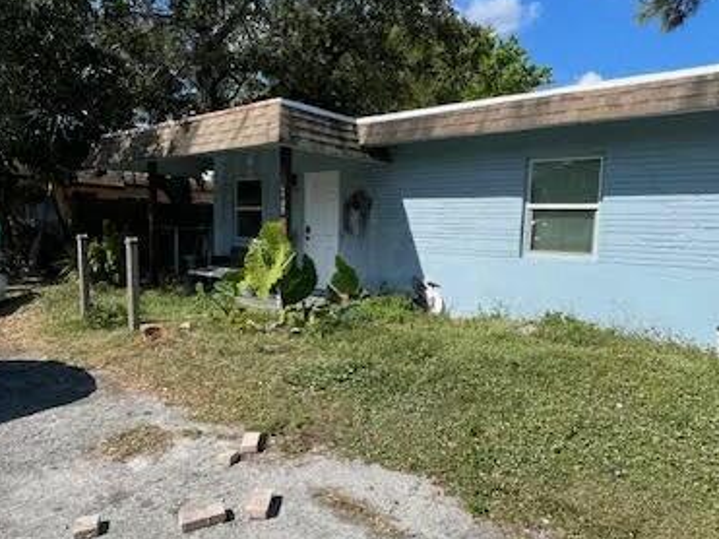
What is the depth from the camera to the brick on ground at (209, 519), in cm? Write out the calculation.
Opposite edges: (178, 524), (232, 509)
Actual size across the view ~ 29.9 cm
Apparent size = sqrt((232 - 178)**2 + (524 - 509)**2) = 56 px
Focal length ~ 590 px
Distance = focal length * actual size / apparent size = 590 * 29.9 / 56 = 315.0 cm
